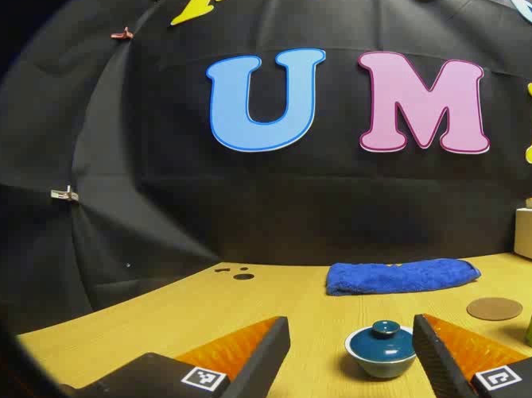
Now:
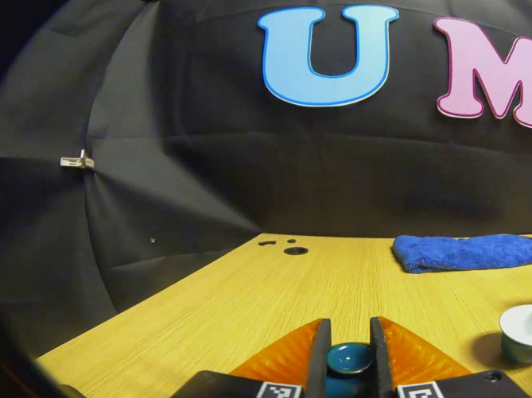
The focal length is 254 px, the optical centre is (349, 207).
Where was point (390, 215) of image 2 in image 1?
[333, 245]
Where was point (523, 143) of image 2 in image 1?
[455, 168]
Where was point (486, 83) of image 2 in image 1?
[409, 115]
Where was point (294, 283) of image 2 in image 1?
[228, 302]
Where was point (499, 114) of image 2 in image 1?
[424, 144]
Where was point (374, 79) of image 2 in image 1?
[301, 123]
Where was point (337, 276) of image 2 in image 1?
[265, 297]
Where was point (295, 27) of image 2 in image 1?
[236, 77]
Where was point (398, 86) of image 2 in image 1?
[324, 126]
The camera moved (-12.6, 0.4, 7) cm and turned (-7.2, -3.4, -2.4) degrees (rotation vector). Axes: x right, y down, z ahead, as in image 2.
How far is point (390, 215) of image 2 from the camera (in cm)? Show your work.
Same point in image 1: (333, 245)
Lens distortion: too large to triangulate
Depth ≈ 63.1 cm
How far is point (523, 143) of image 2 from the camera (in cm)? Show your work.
Same point in image 1: (455, 168)
Lens distortion: too large to triangulate
Depth ≈ 54.1 cm
